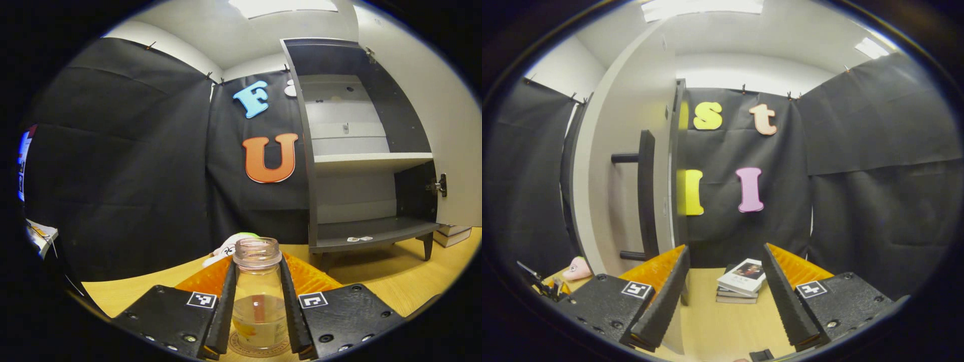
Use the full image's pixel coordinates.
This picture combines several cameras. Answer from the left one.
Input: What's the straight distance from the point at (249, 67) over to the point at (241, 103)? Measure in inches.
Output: 43
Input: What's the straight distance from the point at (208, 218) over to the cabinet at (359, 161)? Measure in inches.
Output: 33
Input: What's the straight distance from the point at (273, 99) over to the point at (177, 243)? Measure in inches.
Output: 44
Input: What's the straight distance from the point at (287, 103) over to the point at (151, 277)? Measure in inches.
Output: 45
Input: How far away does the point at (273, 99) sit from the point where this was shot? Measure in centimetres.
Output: 89
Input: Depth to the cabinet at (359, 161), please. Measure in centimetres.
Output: 26
